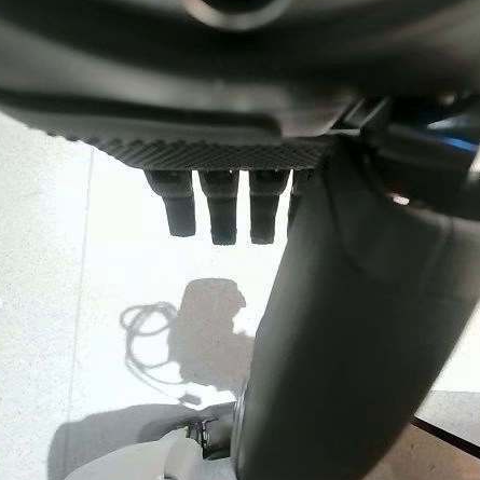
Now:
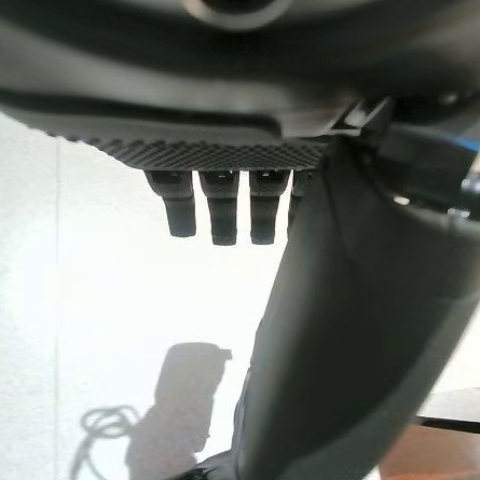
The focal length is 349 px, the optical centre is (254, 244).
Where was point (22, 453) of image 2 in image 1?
[41, 370]
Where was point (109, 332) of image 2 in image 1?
[133, 270]
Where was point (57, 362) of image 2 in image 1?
[81, 292]
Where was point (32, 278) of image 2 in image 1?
[64, 204]
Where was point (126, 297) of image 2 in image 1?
[154, 237]
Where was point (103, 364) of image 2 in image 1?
[123, 300]
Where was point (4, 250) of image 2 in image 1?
[39, 170]
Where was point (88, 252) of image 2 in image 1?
[121, 185]
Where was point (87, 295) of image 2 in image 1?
[116, 229]
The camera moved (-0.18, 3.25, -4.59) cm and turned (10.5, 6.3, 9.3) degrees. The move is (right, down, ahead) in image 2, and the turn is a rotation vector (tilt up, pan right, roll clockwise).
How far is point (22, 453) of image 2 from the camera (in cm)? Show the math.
Match in image 1: (41, 370)
Lens distortion: small
Without the rotation = (41, 370) rotated by (-10.5, -6.3, -9.3) degrees = (-8, 507)
Parallax in y = 507 - 453 = 54 px
Pixels from centre = 507 - 244 = 263 px
Depth = (focal length * move down - pixels from centre * move ahead) / parallax = (349 * 3.25 - 263 * (-4.59)) / 54 = (1134.25 - (-1207.17)) / 54 = 2341.42 / 54 = 43.4 cm
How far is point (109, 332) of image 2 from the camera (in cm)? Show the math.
Match in image 1: (133, 270)
Lens distortion: small
Without the rotation = (133, 270) rotated by (-10.5, -6.3, -9.3) degrees = (94, 363)
Parallax in y = 363 - 332 = 31 px
Pixels from centre = 363 - 244 = 119 px
Depth = (focal length * move down - pixels from centre * move ahead) / parallax = (349 * 3.25 - 119 * (-4.59)) / 31 = (1134.25 - (-546.21)) / 31 = 1680.46 / 31 = 54.2 cm
